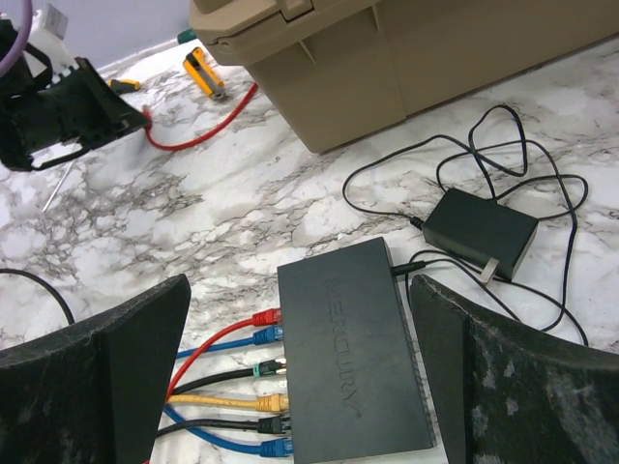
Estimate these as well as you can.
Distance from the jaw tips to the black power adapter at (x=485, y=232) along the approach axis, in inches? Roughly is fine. 4
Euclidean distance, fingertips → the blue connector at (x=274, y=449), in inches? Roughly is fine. 8
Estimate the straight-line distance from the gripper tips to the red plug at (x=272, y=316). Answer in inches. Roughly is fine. 8
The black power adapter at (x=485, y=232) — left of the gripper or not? no
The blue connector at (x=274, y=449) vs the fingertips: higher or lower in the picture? lower
